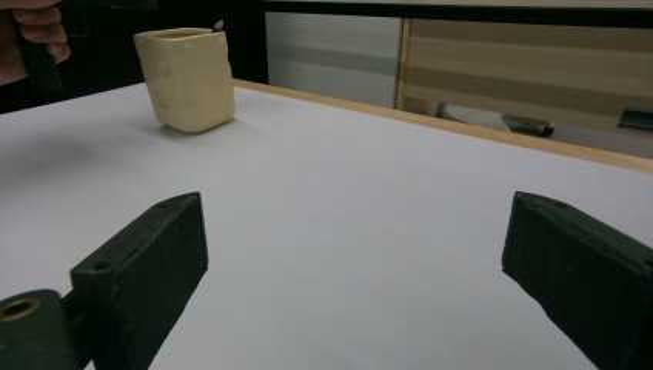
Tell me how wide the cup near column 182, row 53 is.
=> Somewhere near 9.6 centimetres.
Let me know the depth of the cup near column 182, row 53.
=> It's 35.6 centimetres away.
